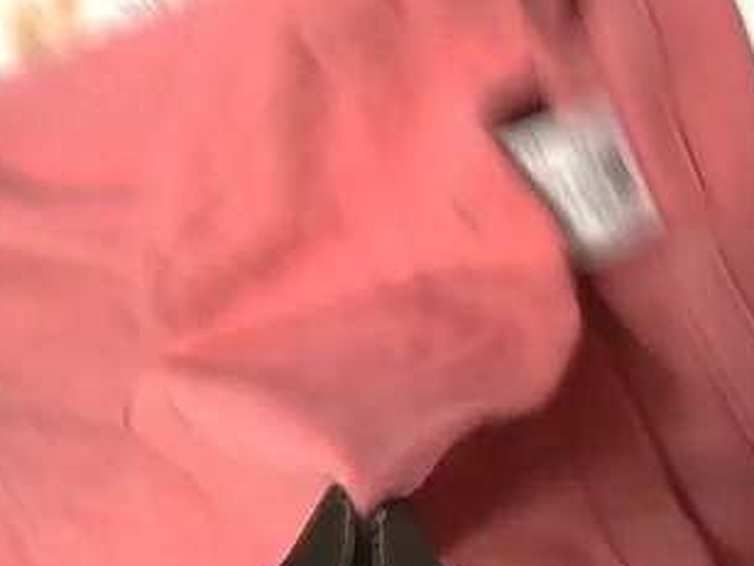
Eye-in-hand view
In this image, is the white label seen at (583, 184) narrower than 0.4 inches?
no
